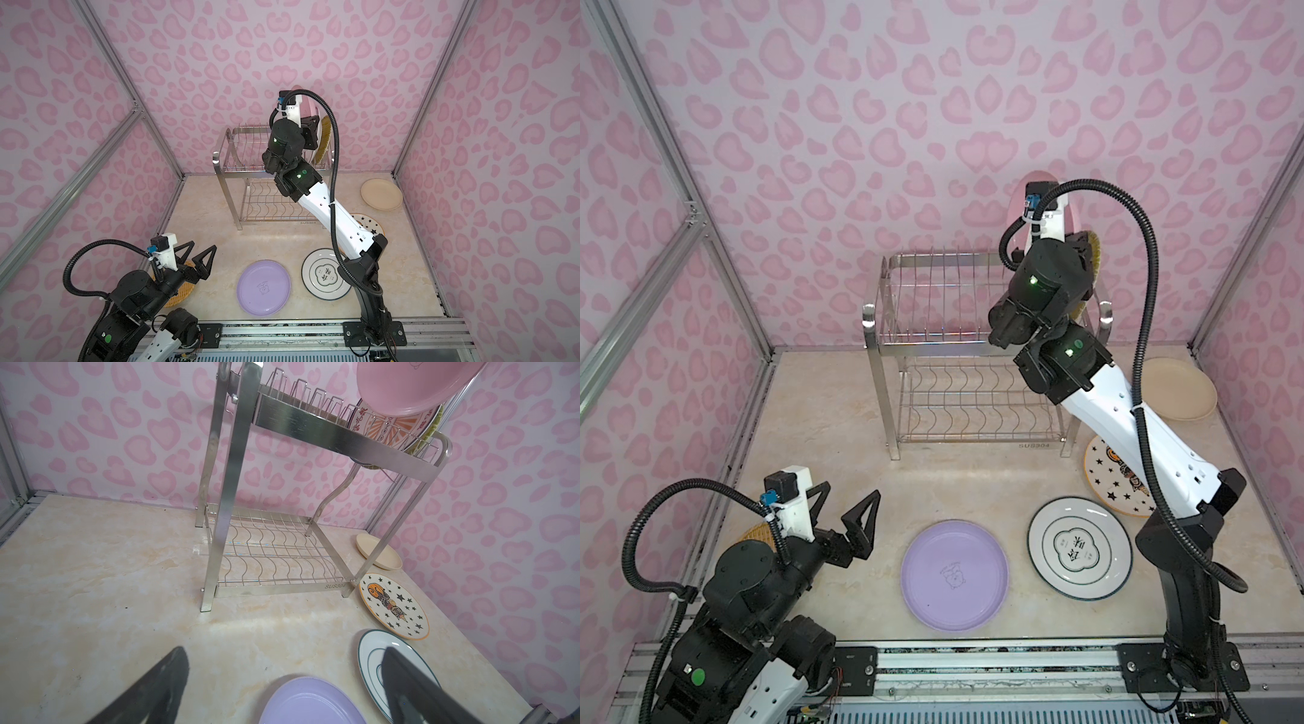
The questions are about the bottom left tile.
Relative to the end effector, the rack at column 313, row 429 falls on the right.
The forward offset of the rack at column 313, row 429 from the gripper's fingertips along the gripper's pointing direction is 229 millimeters.
